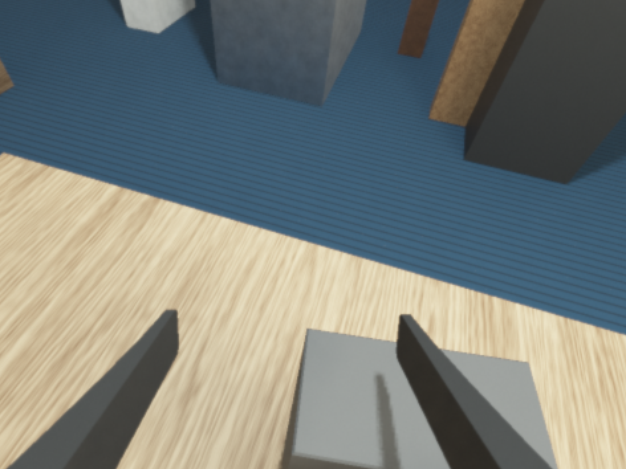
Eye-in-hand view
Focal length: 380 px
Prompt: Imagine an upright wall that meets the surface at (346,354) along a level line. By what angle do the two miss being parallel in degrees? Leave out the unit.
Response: 90

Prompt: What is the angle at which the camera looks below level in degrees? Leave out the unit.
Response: 50

